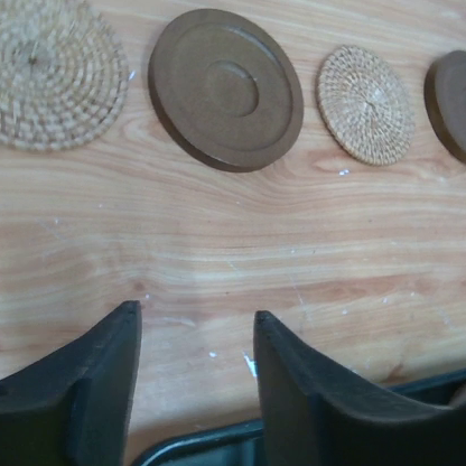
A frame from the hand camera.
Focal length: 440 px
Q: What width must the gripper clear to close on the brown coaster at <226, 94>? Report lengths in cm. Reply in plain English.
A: For the brown coaster at <226, 94>, the width is 10.7 cm.
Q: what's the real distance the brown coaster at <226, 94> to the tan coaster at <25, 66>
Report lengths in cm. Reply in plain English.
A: The brown coaster at <226, 94> and the tan coaster at <25, 66> are 12.3 cm apart.
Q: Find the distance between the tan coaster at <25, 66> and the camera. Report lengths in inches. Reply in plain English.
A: The tan coaster at <25, 66> appears at a camera distance of 9.2 in.
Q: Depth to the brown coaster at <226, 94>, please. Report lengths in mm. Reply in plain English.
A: Looking through the camera, the brown coaster at <226, 94> is about 284 mm away.
